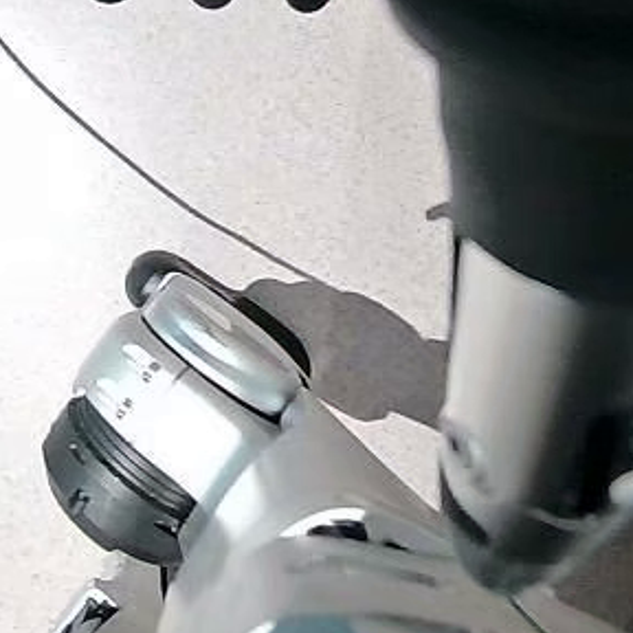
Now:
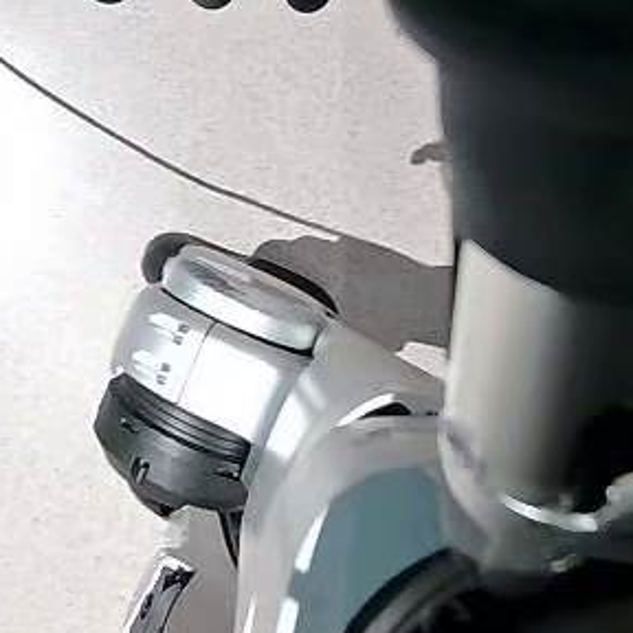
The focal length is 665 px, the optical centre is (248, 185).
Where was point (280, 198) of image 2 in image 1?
[275, 237]
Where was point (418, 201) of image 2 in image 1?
[415, 259]
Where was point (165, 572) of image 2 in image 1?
[89, 604]
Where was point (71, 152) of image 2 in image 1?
[75, 159]
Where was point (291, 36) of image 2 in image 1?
[306, 72]
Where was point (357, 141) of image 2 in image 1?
[361, 190]
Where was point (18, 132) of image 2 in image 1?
[27, 132]
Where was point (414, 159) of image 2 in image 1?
[418, 217]
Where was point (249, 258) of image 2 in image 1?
[236, 295]
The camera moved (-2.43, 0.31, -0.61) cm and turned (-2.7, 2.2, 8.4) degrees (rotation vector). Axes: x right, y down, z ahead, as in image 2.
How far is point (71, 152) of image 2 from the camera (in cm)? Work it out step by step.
In image 1: (75, 159)
Lens distortion: small
With the camera's turn undone = (75, 159) rotated by (2.7, -2.2, -8.4) degrees = (43, 155)
Disparity in x = 43 - 71 = -28 px
Pixels from centre = 43 - 248 = -205 px
Depth = (focal length * move right - pixels from centre * move ahead) / disparity = (665 * (-2.43) - (-205) * (-0.61)) / (-28) = (-1615.95 - 125.05) / (-28) = -1741 / (-28) = 62.2 cm
